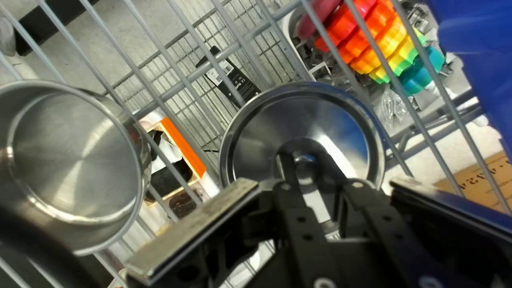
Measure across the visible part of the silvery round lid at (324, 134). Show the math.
Physical size ≈ 9.4 cm
Edges: (225, 133), (380, 136)
Size in the image = sqrt((380 - 225)^2 + (136 - 133)^2) = 155 px
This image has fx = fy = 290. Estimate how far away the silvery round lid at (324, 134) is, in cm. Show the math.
Distance from the camera = focal length * physical size / size in the image = 290 * 9.4 / 155 = 17.6 cm
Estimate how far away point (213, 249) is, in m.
0.096
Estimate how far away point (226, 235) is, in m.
0.103
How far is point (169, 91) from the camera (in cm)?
17.9
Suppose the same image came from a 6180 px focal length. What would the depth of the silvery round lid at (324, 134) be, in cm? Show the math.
Distance from the camera = focal length * physical size / size in the image = 6180 * 9.4 / 155 = 374.8 cm
